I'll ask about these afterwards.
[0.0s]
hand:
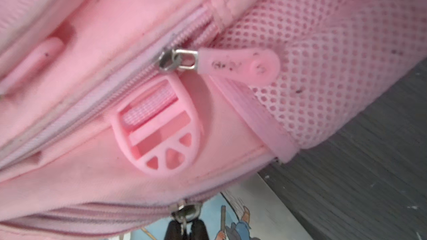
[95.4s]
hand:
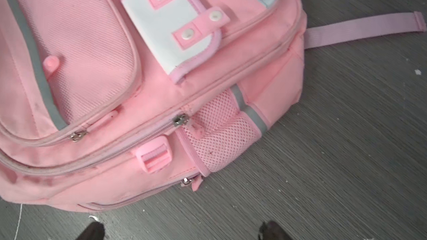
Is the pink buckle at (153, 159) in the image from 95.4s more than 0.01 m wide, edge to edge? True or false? True
